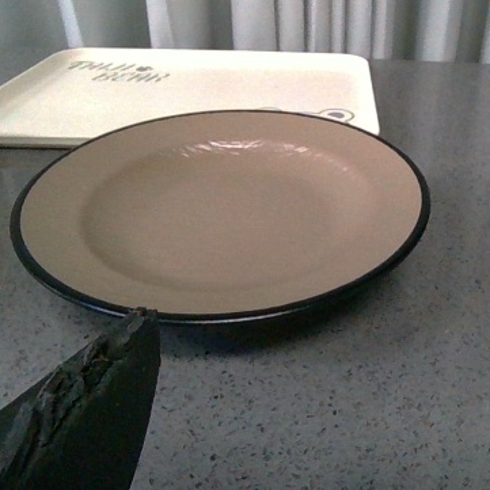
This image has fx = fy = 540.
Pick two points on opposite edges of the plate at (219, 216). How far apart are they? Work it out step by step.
Real span ≈ 21.2 cm
Edge pixels: (11, 224), (427, 210)
Span in pixels = sqrt((427 - 11)^2 + (224 - 210)^2) = 416 px
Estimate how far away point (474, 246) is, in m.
0.348
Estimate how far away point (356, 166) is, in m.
0.354
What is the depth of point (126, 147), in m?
0.361
